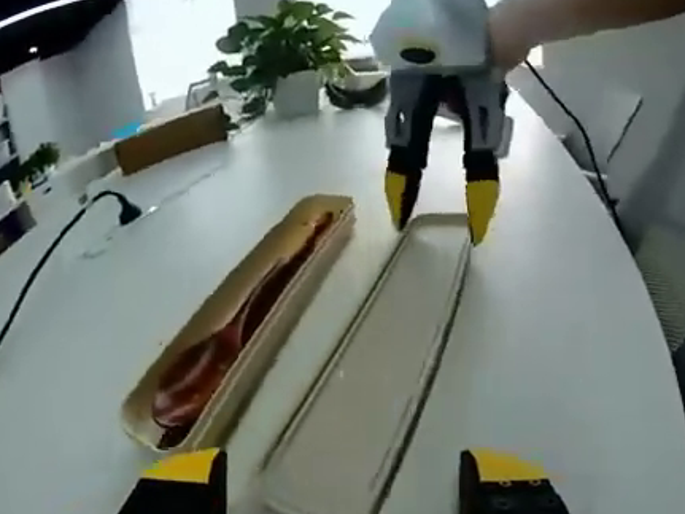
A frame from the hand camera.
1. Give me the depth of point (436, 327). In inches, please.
7.3
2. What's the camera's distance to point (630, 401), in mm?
117
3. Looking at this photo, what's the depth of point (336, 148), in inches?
20.7
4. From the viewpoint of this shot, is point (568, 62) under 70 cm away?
No
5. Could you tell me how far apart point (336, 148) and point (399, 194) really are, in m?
0.301
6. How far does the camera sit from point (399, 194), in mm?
258
